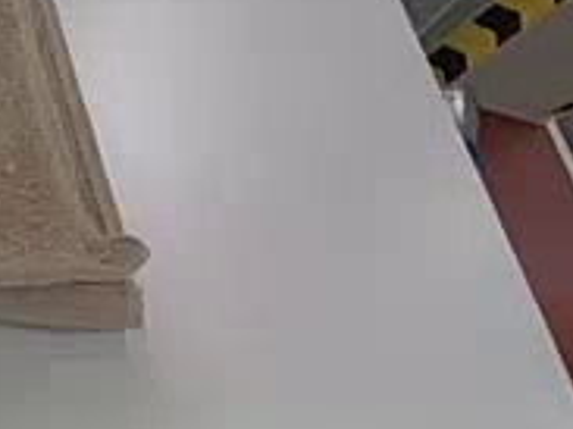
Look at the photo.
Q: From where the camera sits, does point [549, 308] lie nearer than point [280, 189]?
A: no
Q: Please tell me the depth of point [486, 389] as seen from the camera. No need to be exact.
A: 384 mm
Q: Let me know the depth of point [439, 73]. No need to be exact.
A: 2467 mm
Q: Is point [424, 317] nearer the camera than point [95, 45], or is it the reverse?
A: point [95, 45]
